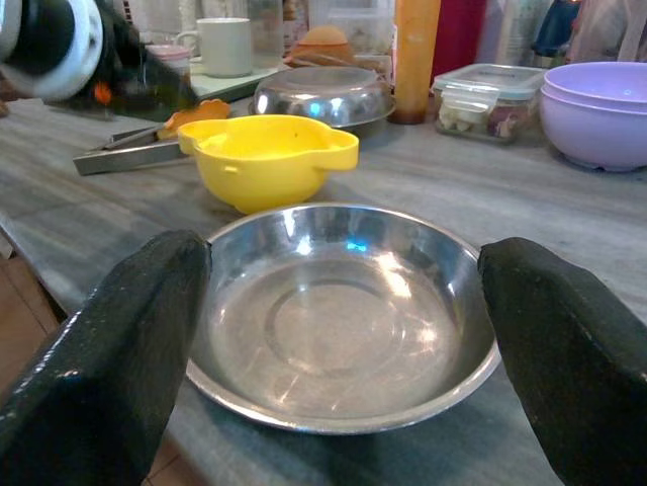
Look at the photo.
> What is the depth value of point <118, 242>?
Around 27.8 cm
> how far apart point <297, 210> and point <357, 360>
Around 10.7 cm
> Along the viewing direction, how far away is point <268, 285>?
Around 23.1 cm
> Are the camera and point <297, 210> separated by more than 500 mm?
No
